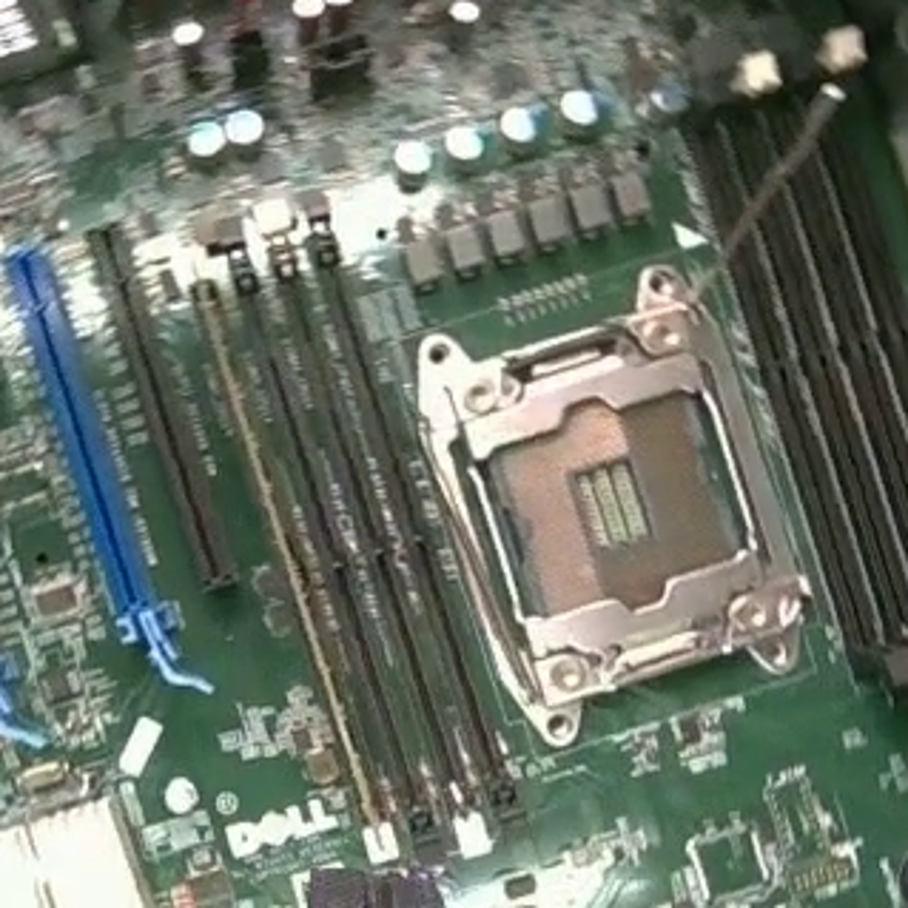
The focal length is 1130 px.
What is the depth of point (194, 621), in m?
0.274
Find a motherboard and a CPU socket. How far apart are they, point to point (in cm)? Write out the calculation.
Motherboard: at (374, 422), depth ≈ 26.8 cm
CPU socket: at (596, 456), depth ≈ 26.9 cm
Offset across the image ≈ 5.4 cm
Depth offset = 26.9 − 26.8 = 0.1 cm
Total distance = √(offset across the image² + depth offset²) = √(5.4² + 0.1²) = 5.4 cm
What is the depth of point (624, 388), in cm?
26.6
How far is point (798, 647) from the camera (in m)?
0.272
